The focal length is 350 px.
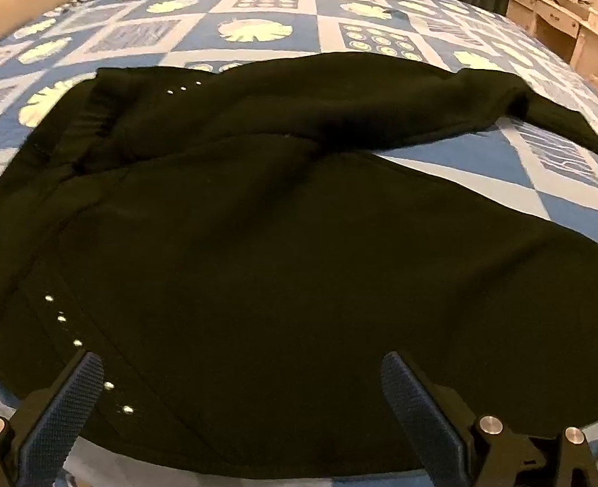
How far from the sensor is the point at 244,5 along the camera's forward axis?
2.136ft

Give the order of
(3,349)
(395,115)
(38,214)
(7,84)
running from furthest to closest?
(7,84), (395,115), (38,214), (3,349)

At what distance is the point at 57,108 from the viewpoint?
0.838 ft

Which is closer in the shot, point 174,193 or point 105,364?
point 105,364

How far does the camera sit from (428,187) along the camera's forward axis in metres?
0.273

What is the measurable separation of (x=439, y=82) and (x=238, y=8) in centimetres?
50.8

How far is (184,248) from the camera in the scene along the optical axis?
8.02 inches

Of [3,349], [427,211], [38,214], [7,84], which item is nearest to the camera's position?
[3,349]

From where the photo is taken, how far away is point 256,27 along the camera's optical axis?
20.91 inches

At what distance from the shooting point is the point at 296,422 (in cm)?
15.3

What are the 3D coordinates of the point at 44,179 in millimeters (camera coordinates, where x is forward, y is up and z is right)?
(219, 54, -201)

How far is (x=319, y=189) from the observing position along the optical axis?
0.254m

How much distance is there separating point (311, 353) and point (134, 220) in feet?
0.470

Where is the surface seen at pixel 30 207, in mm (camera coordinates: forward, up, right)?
(197, 29, -195)

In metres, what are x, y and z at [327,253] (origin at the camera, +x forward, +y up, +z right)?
(0.219, -0.006, 0.018)

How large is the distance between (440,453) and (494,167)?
1.091ft

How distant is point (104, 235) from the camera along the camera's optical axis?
0.654 feet

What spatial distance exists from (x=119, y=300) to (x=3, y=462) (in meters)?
0.139

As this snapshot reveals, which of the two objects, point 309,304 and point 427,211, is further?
point 427,211

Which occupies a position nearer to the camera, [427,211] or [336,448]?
[336,448]

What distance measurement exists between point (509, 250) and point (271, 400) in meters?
0.215

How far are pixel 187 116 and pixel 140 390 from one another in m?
0.212

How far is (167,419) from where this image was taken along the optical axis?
0.140m
